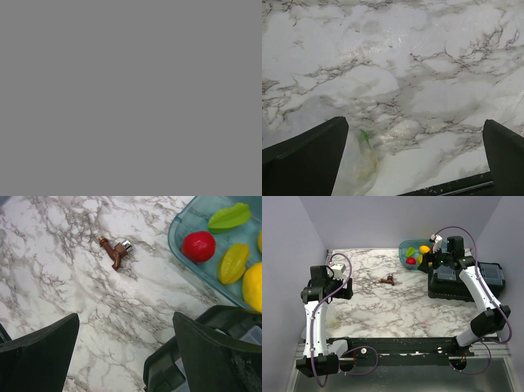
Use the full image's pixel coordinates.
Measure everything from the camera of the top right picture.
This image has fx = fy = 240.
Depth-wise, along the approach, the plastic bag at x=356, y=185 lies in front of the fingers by 0.056 m.
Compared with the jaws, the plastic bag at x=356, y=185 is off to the left.
